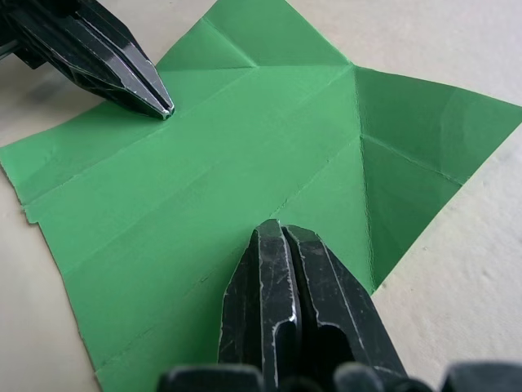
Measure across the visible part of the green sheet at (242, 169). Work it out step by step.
Real size ≈ 15.6 cm
Edges: (54, 254), (434, 83)
Apparent size = √((434 - 54)² + (254 - 83)²) = 417 px
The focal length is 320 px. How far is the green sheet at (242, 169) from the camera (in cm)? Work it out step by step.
Distance from the camera = focal length · real size / apparent size = 320 · 15.6 / 417 = 12.0 cm
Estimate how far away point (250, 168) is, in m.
0.122
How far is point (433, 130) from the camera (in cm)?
11.6
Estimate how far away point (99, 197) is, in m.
0.119
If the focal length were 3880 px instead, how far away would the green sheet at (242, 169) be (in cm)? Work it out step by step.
Distance from the camera = focal length · real size / apparent size = 3880 · 15.6 / 417 = 145.2 cm
